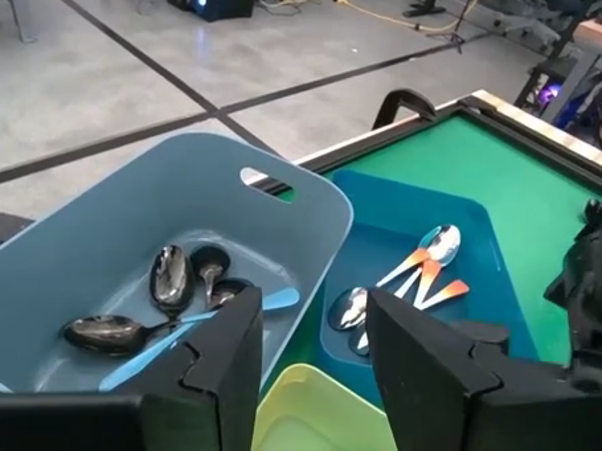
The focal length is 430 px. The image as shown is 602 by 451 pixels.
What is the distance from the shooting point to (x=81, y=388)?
31.3 cm

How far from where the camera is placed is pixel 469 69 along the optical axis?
10.919ft

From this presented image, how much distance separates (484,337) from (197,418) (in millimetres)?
204

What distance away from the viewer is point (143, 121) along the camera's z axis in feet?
6.46

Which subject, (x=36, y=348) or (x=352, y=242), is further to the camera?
(x=352, y=242)

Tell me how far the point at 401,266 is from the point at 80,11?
3057 mm

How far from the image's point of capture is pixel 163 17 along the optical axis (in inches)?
112.61

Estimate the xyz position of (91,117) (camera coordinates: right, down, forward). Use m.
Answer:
(-0.958, -0.497, 1.909)

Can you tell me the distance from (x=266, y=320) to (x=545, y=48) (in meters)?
4.50

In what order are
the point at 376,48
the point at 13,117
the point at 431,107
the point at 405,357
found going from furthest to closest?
the point at 376,48 > the point at 13,117 > the point at 431,107 > the point at 405,357

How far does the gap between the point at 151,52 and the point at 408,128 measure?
2212 millimetres

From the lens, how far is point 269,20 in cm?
321.2

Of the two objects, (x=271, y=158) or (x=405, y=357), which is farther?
(x=271, y=158)

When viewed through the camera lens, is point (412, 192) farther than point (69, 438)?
Yes

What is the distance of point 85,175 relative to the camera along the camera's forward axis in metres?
1.63

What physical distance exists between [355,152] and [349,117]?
6.024 feet

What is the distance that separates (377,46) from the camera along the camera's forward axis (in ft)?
10.73

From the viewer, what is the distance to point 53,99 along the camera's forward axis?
76.54 inches

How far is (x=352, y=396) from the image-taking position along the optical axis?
1.011ft

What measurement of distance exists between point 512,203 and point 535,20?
4.14 metres

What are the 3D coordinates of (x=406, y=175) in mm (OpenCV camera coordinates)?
(157, -75, 651)

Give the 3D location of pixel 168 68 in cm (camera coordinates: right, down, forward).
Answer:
(-74.7, -88.7, 238.2)

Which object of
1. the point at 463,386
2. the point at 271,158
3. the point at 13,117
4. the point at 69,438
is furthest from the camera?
the point at 13,117
